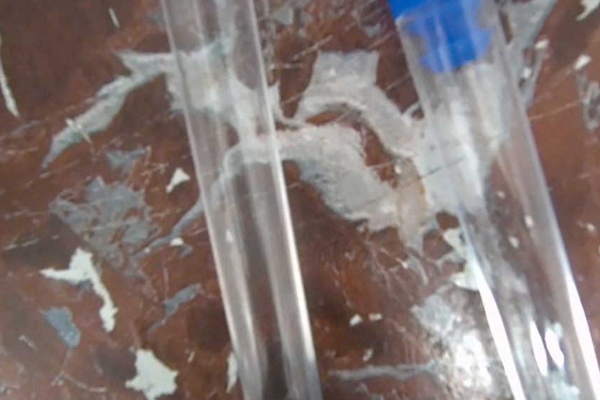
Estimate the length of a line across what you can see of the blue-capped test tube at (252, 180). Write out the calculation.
Real span ~ 1.6 cm
Edge pixels: (200, 191), (283, 175)
Span in pixels = sqrt((283 - 200)**2 + (191 - 175)**2) = 85 px
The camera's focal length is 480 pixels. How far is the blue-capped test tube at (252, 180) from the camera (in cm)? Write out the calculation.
Depth = focal length * real span / span in pixels = 480 * 1.6 / 85 = 9.0 cm
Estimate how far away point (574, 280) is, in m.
0.091
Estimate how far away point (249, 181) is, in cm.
9.1
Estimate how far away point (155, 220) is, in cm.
9.3
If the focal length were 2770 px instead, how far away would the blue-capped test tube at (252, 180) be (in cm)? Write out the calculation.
Depth = focal length * real span / span in pixels = 2770 * 1.6 / 85 = 52.1 cm
